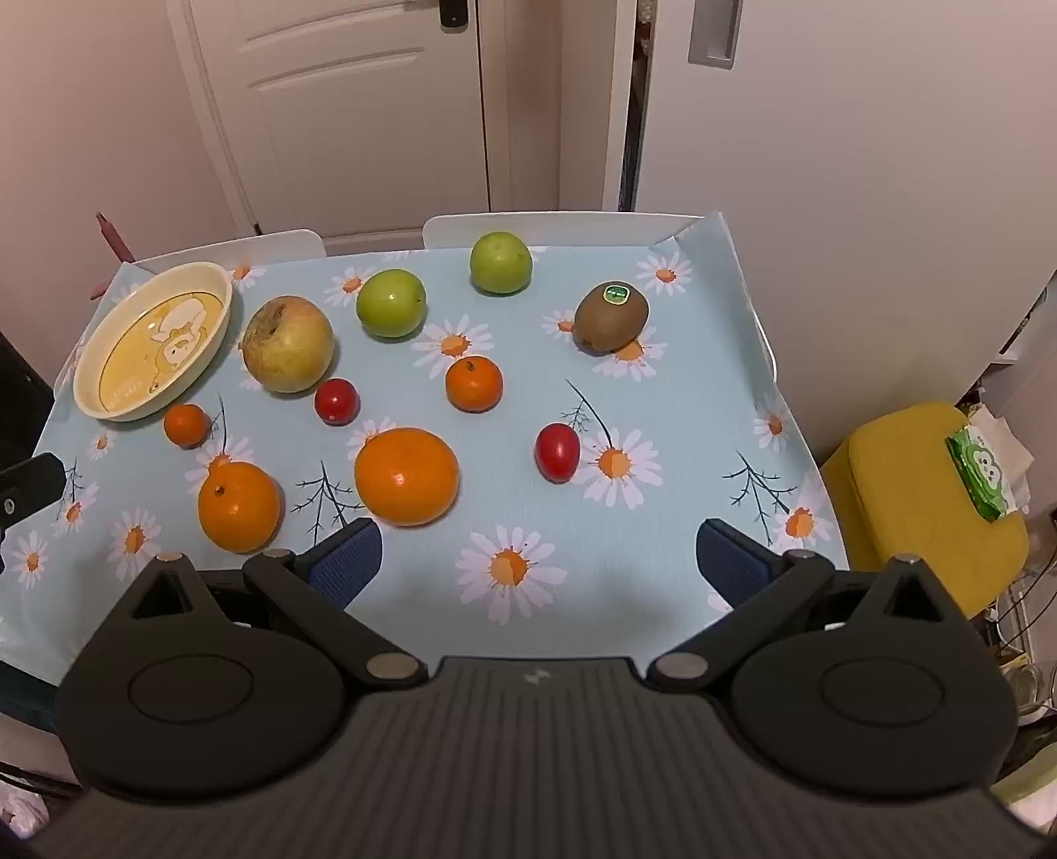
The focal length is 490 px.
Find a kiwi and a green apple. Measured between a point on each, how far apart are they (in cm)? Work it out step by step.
Kiwi: at (611, 314), depth ~ 35.5 cm
Green apple: at (390, 302), depth ~ 35.5 cm
Offset in the image plane ~ 16.5 cm
Depth offset = 35.5 - 35.5 = 0.0 cm
Distance = sqrt(offset in the image plane**2 + depth offset**2) = sqrt(16.5**2 + 0.0**2) = 16.5 cm
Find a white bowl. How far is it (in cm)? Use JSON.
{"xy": [163, 335], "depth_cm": 39.6}
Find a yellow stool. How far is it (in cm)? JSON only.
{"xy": [897, 493], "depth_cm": 63.0}
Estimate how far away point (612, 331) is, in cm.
35.6
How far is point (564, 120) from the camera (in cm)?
99.8
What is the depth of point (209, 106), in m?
0.965
